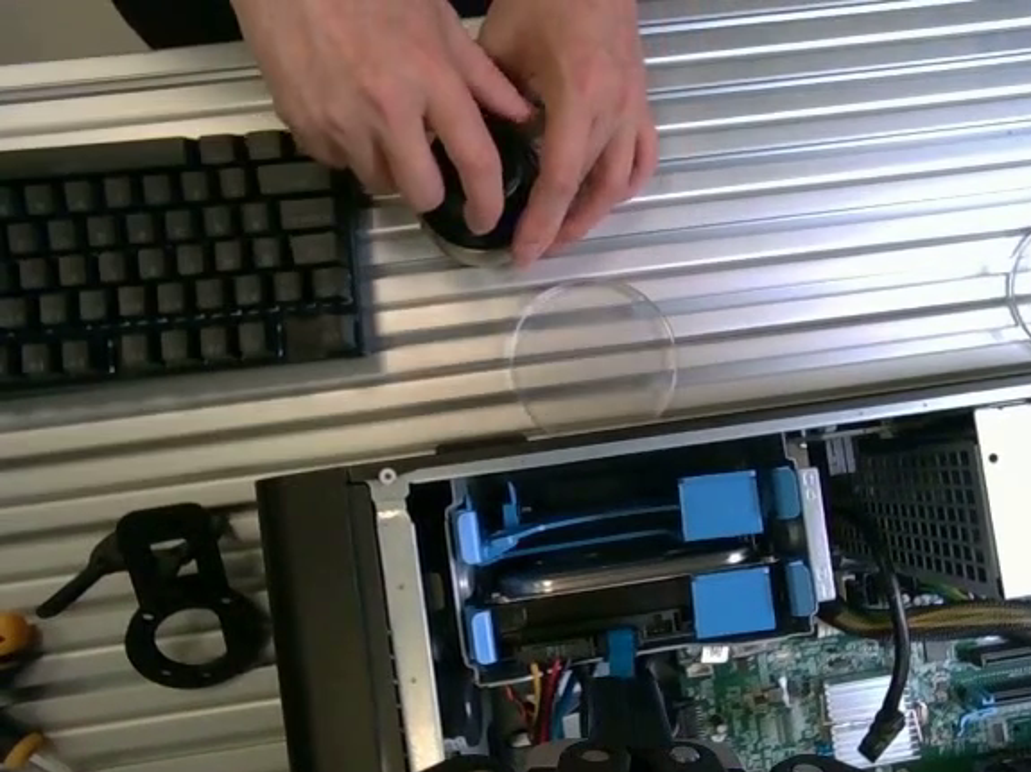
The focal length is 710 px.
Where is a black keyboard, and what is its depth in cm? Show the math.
Position in the image: (156, 258)
Opposite edges: (166, 140), (185, 369)
Size in the image = sqrt((185 - 166)**2 + (369 - 140)**2) = 230 px
Actual size ~ 11.7 cm
Depth = focal length * actual size / size in the image = 710 * 11.7 / 230 = 36.1 cm
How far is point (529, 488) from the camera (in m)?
0.280
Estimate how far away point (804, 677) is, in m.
0.367
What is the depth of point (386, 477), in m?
0.214
